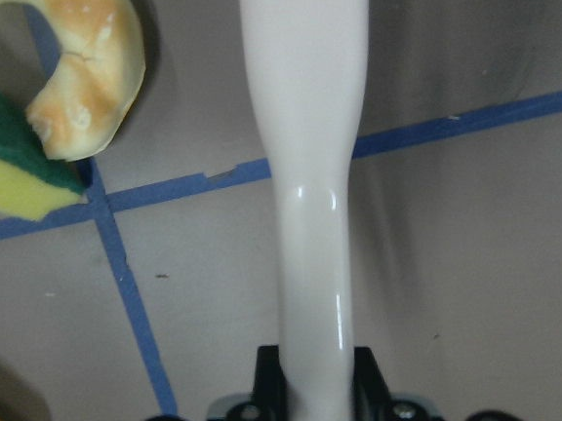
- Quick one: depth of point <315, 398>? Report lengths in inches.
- 5.1 inches.
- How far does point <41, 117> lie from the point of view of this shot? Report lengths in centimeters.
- 18.8 centimeters.
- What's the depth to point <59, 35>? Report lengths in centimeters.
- 18.2 centimeters.
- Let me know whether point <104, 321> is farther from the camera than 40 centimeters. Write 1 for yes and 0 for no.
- 0
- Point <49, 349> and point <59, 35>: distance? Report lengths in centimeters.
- 16.3 centimeters.
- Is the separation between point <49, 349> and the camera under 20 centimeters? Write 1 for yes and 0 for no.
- 0
